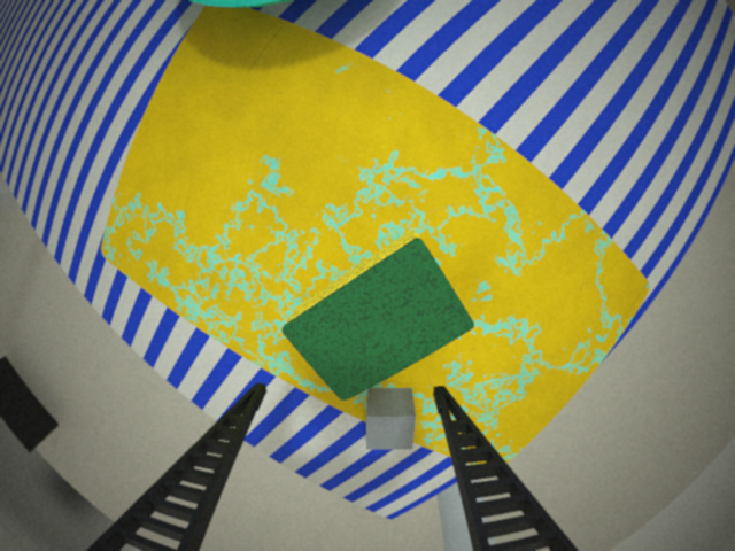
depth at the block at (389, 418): 19 centimeters
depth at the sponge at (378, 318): 17 centimeters
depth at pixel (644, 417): 136 centimeters
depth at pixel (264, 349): 21 centimeters
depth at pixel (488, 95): 16 centimeters
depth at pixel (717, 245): 104 centimeters
